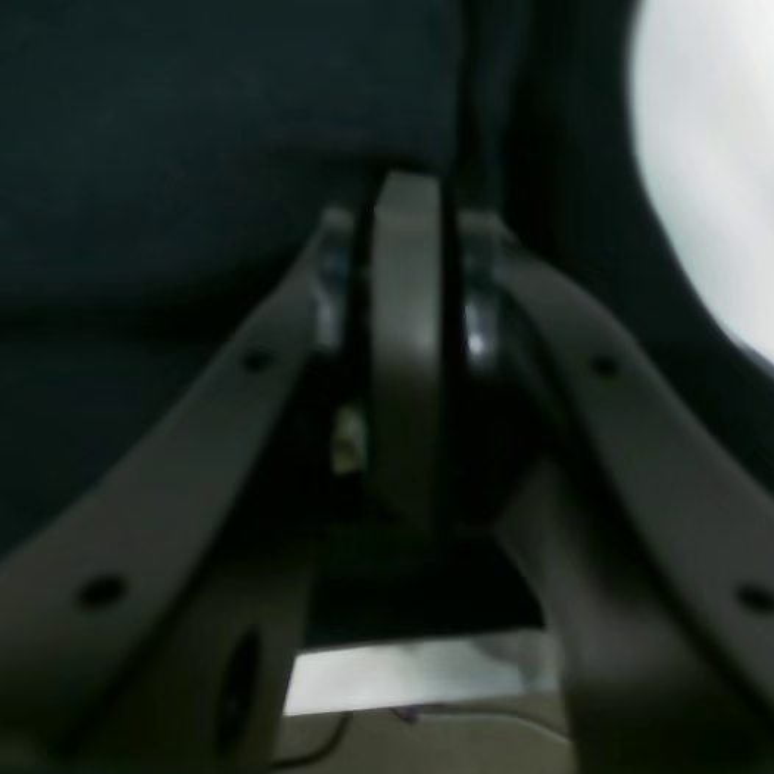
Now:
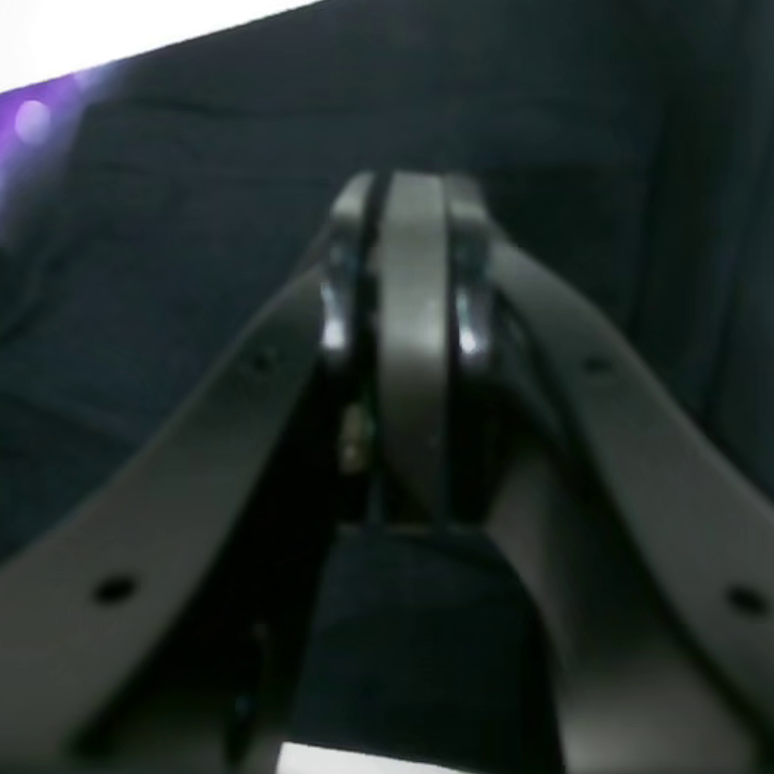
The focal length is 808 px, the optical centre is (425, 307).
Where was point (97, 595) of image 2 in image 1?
on the gripper
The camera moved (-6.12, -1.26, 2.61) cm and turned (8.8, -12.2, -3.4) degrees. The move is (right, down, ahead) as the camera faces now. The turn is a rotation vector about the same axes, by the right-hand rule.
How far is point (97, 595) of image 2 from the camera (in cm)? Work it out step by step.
Match in image 1: it moves with the camera, so can't triangulate
Depth by eye: about 5.8 cm
